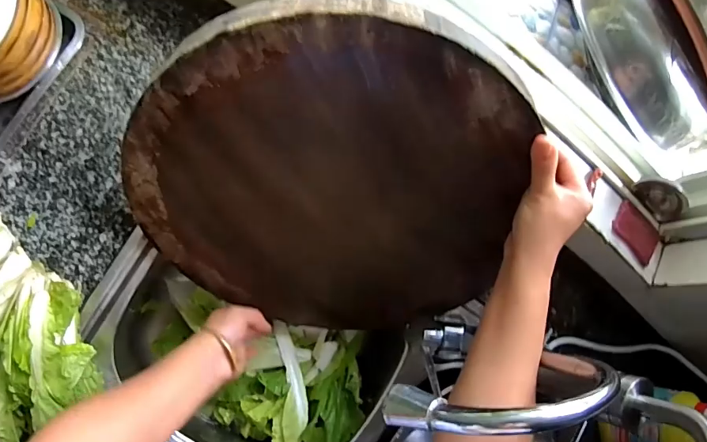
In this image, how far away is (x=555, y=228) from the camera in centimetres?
38.8

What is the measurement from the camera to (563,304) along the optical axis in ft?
2.233

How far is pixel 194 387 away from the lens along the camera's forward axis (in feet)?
1.422

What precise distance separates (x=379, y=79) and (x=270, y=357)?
0.401 meters

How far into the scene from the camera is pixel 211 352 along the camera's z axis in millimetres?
468

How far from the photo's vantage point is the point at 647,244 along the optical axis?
1.783 feet

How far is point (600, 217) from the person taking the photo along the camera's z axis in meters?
0.547

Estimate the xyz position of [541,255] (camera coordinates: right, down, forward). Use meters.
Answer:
(0.160, 0.029, 0.390)

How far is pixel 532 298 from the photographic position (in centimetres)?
39.9

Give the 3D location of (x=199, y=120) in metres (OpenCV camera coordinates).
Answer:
(-0.124, -0.082, 0.378)

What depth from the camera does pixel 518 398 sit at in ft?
1.263

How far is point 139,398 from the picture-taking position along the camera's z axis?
14.83 inches

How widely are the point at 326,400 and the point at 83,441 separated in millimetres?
339

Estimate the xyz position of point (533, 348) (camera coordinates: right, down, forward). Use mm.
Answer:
(162, 110, 400)

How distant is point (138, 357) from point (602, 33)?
76.0 cm
